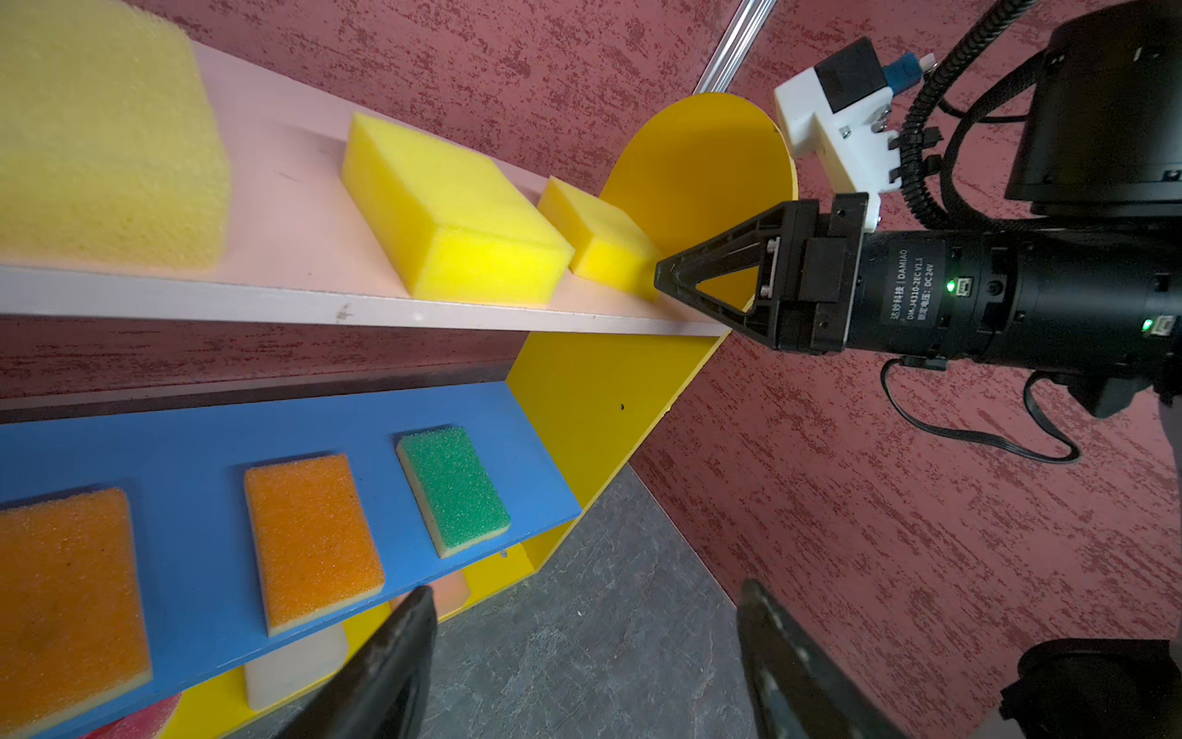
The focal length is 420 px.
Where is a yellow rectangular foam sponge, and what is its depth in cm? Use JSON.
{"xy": [617, 255], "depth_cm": 26.1}
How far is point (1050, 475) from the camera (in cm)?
49.3
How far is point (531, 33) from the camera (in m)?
0.488
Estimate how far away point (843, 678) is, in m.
0.066
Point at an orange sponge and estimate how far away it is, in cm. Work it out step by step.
Pixel: (314, 542)
Endpoints: (303, 460), (327, 613)
Apparent size = √((327 − 303)² + (613 − 460)²) = 155 px
Real size ≈ 11.6 cm
Depth = focal length × real size / apparent size = 420 × 11.6 / 155 = 31.4 cm
